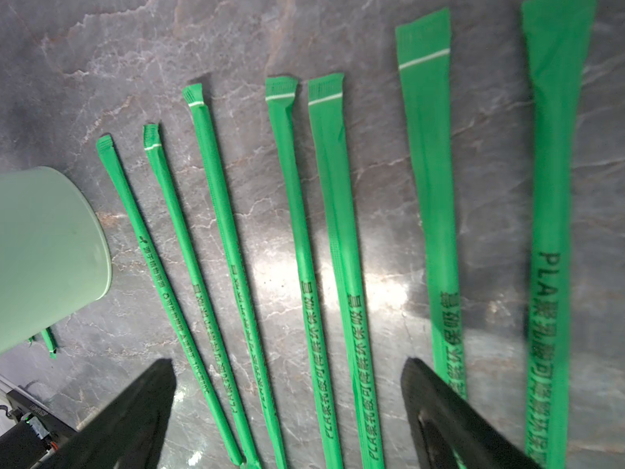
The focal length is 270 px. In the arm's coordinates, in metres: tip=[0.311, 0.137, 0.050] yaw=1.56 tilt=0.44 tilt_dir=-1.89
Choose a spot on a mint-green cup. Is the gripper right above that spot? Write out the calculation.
Mint-green cup: at (7, 252)
Spot straight below the gripper: (316, 318)
Gap right in the picture ≈ -0.166 m
Gap up in the picture ≈ 0.016 m
Picture right, in the arm's axes = (cos(yaw), sin(yaw)) = (cos(1.56), sin(1.56)) = (0.011, 1.000)
Picture up, in the arm's axes = (-sin(yaw), cos(yaw)) = (-1.000, 0.011)
Move = gap right × picture right + gap up × picture up = -0.166 × (0.011, 1.000) + 0.016 × (-1.000, 0.011) = (-0.018, -0.166) m
Target = tip + move = (0.311, 0.137) + (-0.018, -0.166) = (0.293, -0.029) m
Length of the move = √((-0.018)² + (-0.166)²) = 0.167 m
Lined up (within 0.02 m)? 0.167 ≥ 0.02, so no
